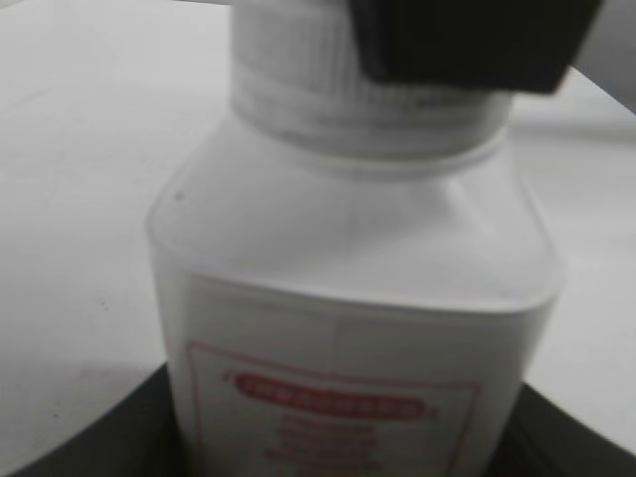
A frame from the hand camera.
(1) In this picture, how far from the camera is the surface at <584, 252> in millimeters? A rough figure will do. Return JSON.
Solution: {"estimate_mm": 220}
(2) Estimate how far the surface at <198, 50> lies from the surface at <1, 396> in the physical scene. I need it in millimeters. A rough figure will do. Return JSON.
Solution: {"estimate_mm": 372}
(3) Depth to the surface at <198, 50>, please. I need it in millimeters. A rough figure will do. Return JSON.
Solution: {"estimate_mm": 445}
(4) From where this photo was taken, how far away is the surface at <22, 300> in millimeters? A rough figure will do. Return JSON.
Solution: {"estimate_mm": 166}
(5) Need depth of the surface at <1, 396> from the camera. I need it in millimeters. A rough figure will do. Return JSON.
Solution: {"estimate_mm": 135}
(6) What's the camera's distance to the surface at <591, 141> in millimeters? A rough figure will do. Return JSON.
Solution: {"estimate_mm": 330}
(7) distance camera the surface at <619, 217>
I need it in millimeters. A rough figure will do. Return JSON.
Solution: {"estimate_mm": 249}
